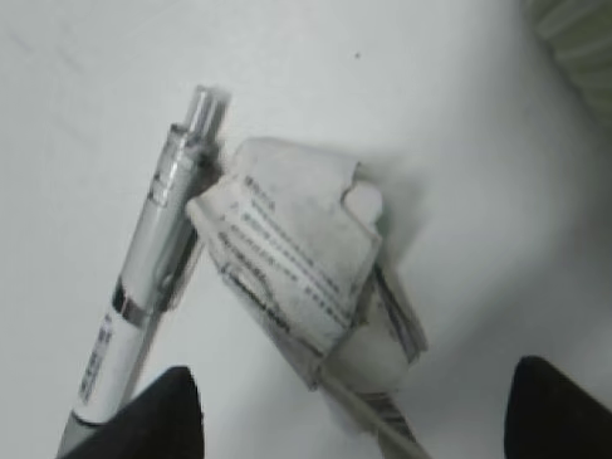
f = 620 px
The planar move that aligns the end effector with the pen at column 163, row 250 is 50 mm to the left and 12 mm up.
Projected onto the approach axis, the distance from the fingertips to the pen at column 163, row 250 comes to 54 mm.
